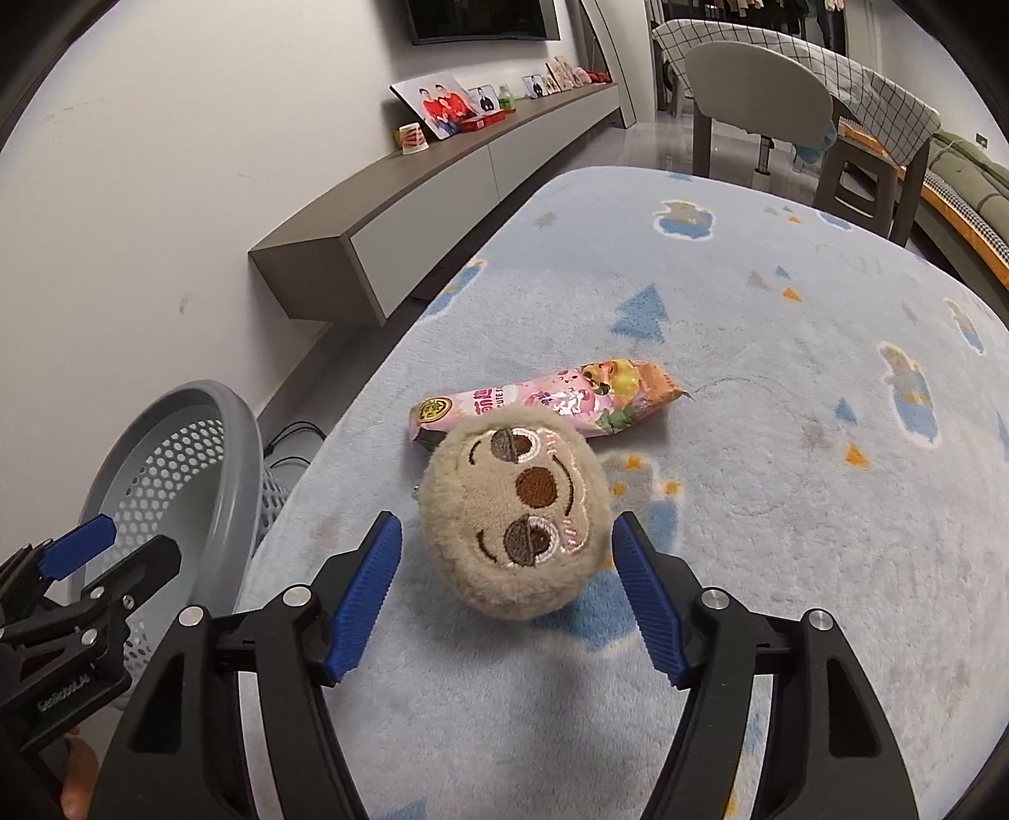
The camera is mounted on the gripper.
Input: How much is the width of the round plush sloth keychain, in centimetres?
Output: roughly 6.2 centimetres
Input: In three-dimensional space, how far apart are the pink snack wrapper at pixel 604,397 and the grey perforated basket at pixel 187,474, in centimetres?
Output: roughly 39.0 centimetres
Input: which is deeper the grey perforated basket or the round plush sloth keychain
Output: the grey perforated basket
Input: Depth reading at the pink snack wrapper, in centimetres?
Output: roughly 17.0 centimetres
